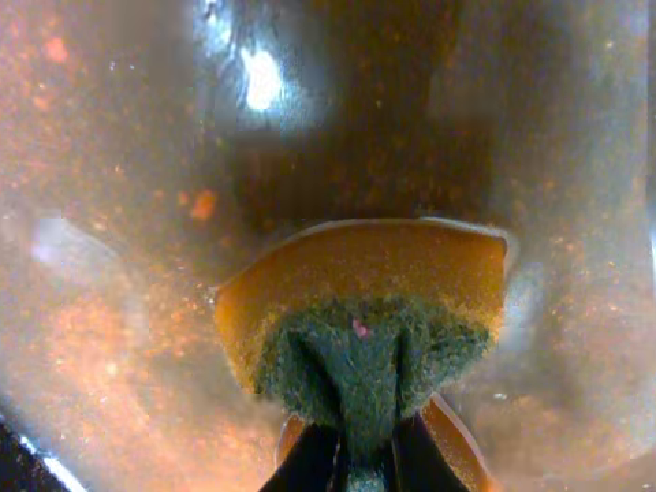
farther from lens, the point at (178, 145) or the point at (74, 397):
point at (74, 397)
true distance the point at (582, 336) to the point at (416, 447) (cm):
6
d(the point at (74, 397), the point at (315, 427)) (cm):
7
the point at (137, 424) vs the point at (416, 447) nearer:
point at (416, 447)
the point at (315, 427) distance from lens (cm):
7
